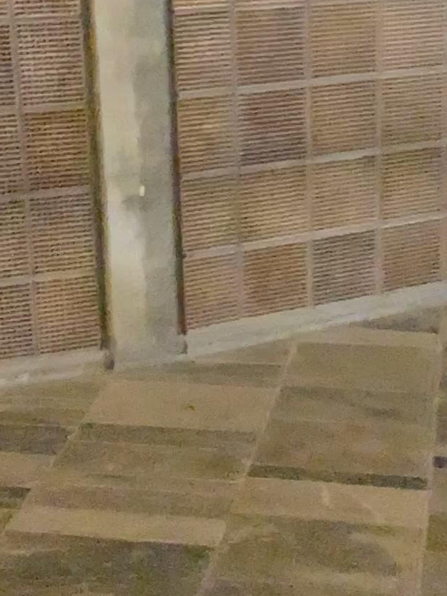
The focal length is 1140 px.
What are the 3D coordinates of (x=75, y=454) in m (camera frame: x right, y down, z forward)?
(-0.38, 0.40, 3.05)

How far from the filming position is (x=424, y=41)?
11.8 ft

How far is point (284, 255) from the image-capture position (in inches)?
145

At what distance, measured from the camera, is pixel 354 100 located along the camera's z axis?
3.58 m

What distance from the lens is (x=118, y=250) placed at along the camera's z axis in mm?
3431

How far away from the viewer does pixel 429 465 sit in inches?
115

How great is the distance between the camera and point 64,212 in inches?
132

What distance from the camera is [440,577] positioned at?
2.48 m

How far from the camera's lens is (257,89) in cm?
345

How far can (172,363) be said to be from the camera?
3.56 metres
